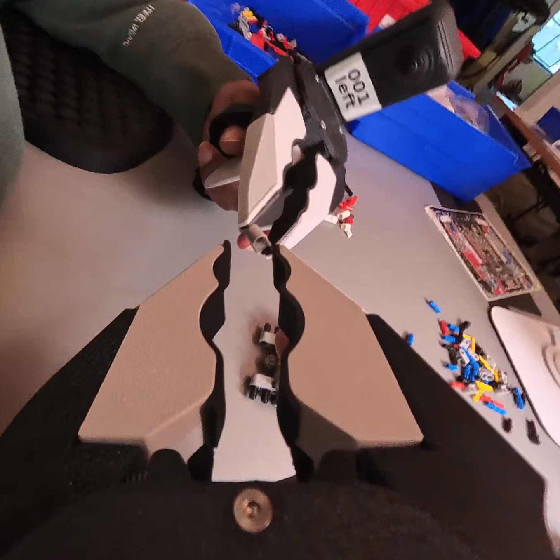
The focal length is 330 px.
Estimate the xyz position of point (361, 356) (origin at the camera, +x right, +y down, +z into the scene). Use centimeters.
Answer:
(1.9, 1.9, 8.3)

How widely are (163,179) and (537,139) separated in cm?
211.0

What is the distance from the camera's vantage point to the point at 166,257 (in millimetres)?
241

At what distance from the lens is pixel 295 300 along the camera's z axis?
10.0 cm

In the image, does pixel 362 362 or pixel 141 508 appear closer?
pixel 141 508

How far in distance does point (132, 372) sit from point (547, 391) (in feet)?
1.612

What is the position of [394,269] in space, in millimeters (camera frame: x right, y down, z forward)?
(129, -11, 392)

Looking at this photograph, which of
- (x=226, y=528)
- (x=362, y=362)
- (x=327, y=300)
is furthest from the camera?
(x=327, y=300)

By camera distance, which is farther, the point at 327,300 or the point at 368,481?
the point at 327,300

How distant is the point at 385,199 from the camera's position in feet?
1.564

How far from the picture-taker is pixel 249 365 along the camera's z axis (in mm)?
231

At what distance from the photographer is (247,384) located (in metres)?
0.223

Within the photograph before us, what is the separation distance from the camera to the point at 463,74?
398.4cm

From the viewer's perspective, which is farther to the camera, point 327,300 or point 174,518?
point 327,300

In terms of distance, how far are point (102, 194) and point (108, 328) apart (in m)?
0.195

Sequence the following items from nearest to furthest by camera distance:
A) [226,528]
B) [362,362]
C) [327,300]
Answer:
1. [226,528]
2. [362,362]
3. [327,300]

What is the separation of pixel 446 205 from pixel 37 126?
0.578 m

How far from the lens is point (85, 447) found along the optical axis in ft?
0.194

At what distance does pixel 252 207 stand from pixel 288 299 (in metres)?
0.060

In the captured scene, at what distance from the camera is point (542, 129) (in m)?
2.051

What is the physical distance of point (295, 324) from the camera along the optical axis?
4.05 inches

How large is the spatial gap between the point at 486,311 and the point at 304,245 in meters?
0.280

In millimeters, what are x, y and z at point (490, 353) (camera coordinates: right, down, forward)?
(239, 84, 400)
